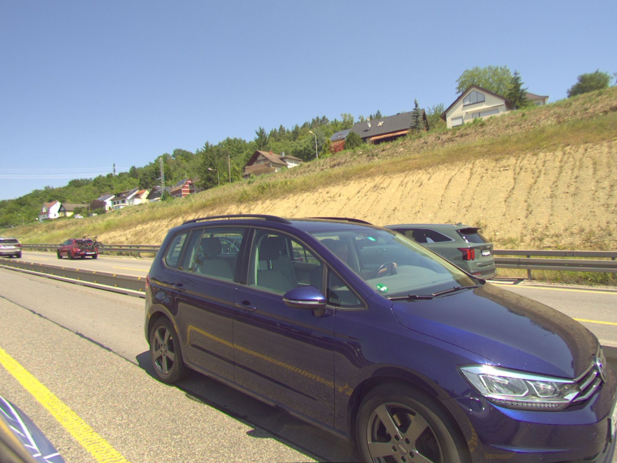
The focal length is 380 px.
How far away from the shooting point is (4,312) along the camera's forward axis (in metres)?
8.04

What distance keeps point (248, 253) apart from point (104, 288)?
31.2ft

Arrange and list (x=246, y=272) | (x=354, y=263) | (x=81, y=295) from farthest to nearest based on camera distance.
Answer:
(x=81, y=295) > (x=246, y=272) > (x=354, y=263)

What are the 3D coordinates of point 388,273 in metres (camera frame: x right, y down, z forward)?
(0.83, 0.41, 3.90)

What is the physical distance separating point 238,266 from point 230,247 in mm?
2165

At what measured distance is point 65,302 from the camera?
9.19 m

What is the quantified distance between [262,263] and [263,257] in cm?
14

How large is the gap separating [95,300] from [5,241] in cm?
2762

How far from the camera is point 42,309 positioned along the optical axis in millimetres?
8291

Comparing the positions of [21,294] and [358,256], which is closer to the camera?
[358,256]

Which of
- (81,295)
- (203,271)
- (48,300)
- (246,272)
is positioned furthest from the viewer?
(81,295)

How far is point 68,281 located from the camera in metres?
13.2

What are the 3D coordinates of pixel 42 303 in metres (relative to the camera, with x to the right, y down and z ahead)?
(-6.09, 1.60, 9.15)

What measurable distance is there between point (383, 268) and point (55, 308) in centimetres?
765

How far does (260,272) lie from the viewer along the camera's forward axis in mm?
5357

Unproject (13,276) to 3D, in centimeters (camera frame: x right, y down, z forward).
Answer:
(-1228, 181, 1669)

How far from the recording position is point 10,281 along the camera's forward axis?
47.1 feet

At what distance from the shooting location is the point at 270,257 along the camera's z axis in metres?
4.58

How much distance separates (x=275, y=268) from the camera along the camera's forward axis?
441 centimetres

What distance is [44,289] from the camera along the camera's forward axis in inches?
464

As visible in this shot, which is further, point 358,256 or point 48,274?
point 48,274

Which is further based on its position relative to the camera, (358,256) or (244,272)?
(244,272)

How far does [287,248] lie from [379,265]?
127 cm
